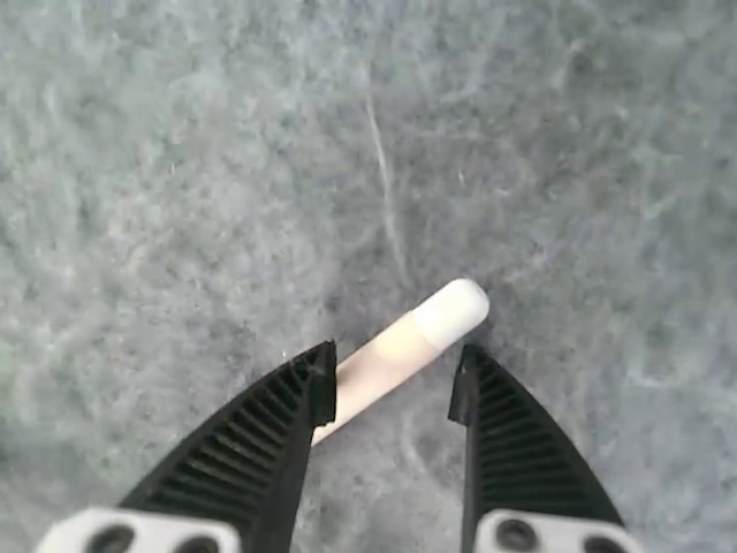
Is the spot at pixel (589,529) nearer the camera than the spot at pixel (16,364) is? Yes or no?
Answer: Yes.
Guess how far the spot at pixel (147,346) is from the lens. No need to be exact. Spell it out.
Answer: Fourteen centimetres.
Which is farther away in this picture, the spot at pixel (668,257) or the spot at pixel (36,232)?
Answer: The spot at pixel (36,232).
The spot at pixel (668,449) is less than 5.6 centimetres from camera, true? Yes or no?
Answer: No.
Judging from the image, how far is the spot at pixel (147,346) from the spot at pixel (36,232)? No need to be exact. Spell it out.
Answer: Four centimetres.
